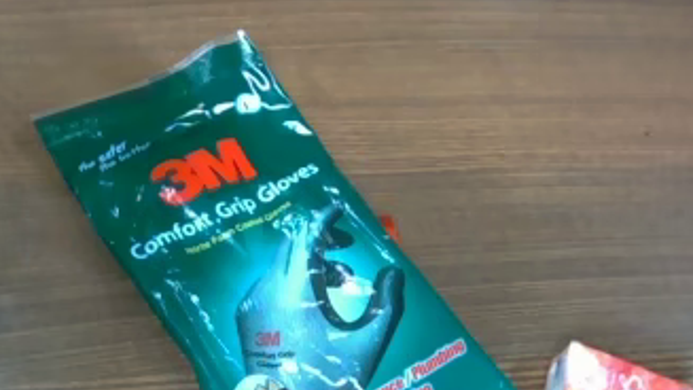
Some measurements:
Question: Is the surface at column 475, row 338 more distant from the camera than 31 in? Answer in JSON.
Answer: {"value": false}

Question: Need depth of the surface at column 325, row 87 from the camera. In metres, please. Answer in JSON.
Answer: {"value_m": 0.452}

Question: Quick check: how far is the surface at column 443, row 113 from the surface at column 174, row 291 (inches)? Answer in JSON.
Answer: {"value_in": 8.5}

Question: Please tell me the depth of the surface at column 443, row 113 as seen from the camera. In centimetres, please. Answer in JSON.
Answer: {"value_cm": 45.7}

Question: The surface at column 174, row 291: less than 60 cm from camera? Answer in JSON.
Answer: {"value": true}

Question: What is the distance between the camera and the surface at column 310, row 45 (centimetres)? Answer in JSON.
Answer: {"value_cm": 47.1}

